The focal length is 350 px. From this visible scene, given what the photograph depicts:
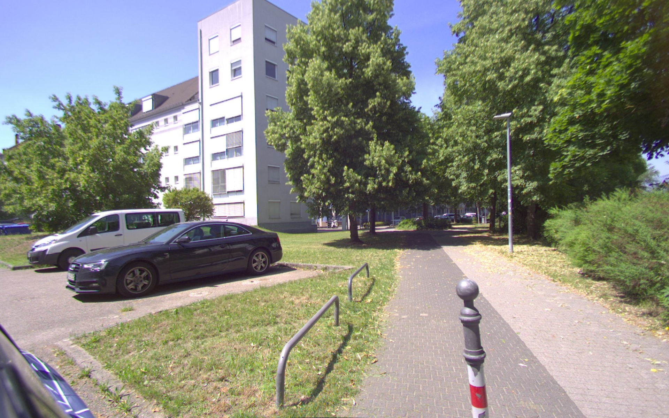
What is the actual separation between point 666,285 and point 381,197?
10243 mm

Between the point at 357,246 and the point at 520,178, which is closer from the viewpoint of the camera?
the point at 520,178

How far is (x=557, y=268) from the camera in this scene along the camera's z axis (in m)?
8.29

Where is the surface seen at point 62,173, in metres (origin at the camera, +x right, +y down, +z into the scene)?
(-14.38, -1.77, 18.70)

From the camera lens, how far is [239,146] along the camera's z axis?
3050 cm

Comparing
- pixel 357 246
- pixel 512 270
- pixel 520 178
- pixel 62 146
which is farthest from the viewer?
pixel 62 146

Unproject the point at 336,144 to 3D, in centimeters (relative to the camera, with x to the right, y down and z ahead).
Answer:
(29, -258, 1455)

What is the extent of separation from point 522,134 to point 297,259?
1059cm

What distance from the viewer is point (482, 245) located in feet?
48.9

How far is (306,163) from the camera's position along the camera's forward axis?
1731 centimetres

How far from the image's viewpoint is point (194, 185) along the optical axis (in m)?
34.2

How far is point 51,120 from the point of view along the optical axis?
21689mm

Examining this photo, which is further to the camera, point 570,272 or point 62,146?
point 62,146

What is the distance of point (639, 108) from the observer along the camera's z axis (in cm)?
882

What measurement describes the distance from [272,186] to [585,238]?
85.9 ft

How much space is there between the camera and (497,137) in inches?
554

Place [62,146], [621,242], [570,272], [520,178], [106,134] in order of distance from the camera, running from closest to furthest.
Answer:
[621,242]
[570,272]
[520,178]
[106,134]
[62,146]

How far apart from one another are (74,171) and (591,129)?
24.2m

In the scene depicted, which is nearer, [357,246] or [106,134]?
[357,246]

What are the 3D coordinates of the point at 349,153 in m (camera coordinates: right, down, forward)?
(0.86, -2.24, 14.84)

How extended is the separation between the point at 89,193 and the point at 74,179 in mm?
2089

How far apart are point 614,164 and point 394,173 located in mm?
6475

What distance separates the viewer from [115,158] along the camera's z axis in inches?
739
